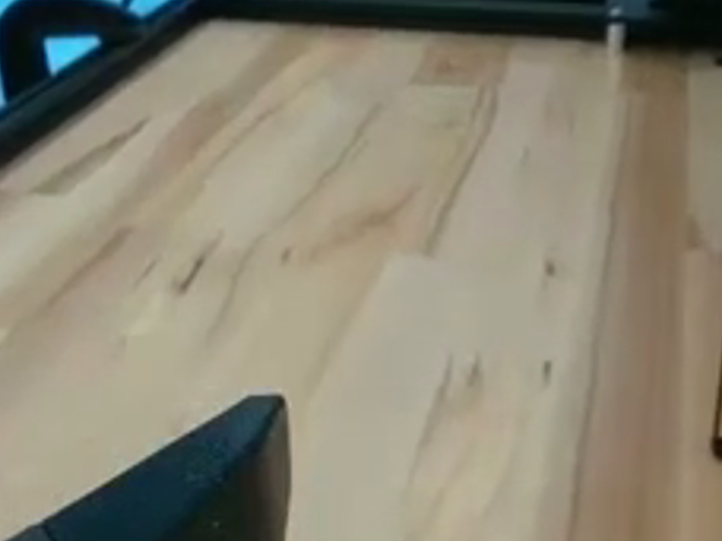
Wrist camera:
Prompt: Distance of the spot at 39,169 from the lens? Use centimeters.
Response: 56.7 cm, roughly.

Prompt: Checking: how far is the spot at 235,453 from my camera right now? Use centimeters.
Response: Depth: 9.0 cm.

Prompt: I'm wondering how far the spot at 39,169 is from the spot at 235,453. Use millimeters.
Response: roughly 509 mm

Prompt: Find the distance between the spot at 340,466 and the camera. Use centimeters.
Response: The camera is 35.0 cm from the spot at 340,466.

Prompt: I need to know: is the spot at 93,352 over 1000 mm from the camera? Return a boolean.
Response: False

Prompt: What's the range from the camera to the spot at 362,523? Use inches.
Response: Its depth is about 12.8 in.

